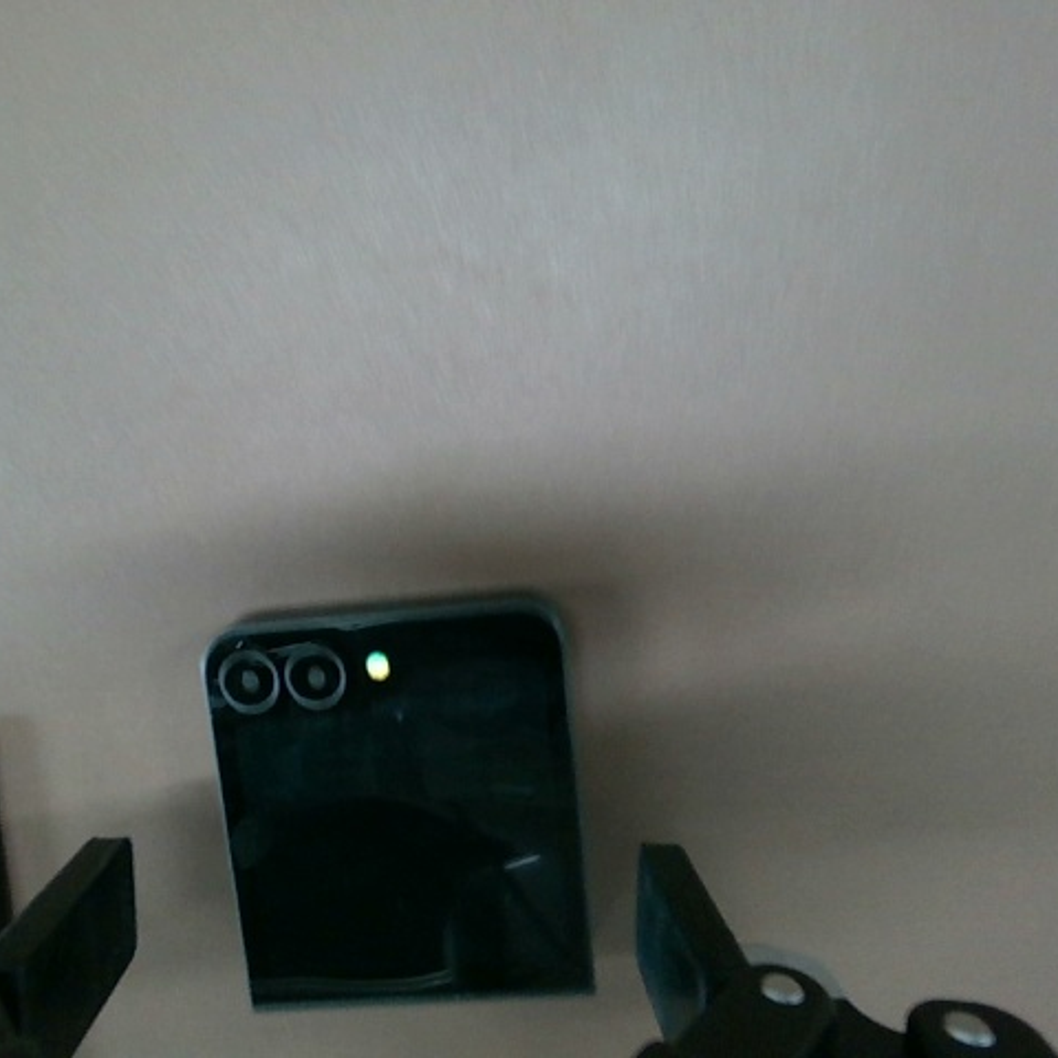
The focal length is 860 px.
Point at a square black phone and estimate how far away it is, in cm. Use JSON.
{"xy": [393, 739], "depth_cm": 16.7}
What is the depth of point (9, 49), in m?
0.166
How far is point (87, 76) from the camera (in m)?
0.165
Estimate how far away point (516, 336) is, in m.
0.167
